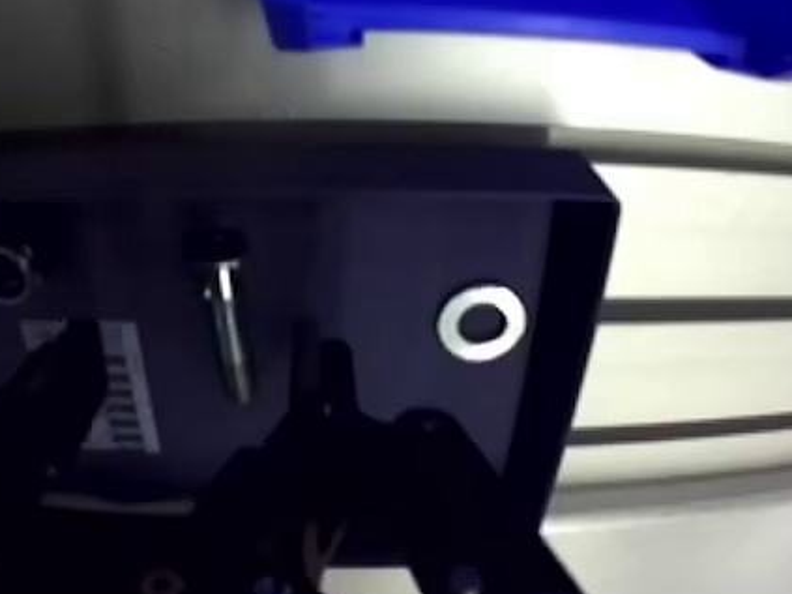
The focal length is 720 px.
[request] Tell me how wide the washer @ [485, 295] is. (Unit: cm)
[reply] The breadth of the washer @ [485, 295] is about 2.4 cm.
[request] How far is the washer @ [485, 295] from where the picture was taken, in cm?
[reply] The z-distance from the camera to the washer @ [485, 295] is 18.2 cm.
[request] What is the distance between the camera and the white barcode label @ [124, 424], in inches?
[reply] The white barcode label @ [124, 424] is at a depth of 8.3 in.
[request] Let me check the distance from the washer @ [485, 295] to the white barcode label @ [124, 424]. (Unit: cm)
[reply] Measured point to point, the washer @ [485, 295] and the white barcode label @ [124, 424] are 11.4 cm apart.
